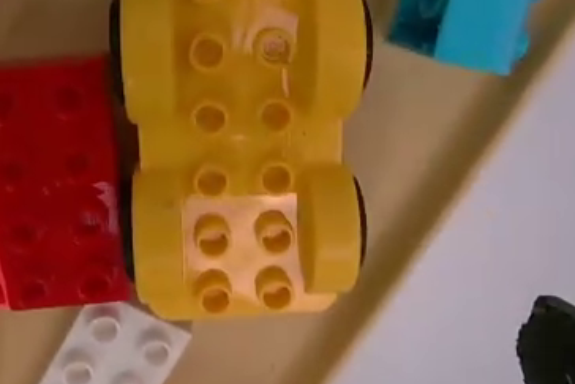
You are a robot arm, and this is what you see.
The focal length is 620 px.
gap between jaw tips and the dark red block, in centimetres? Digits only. 7.6
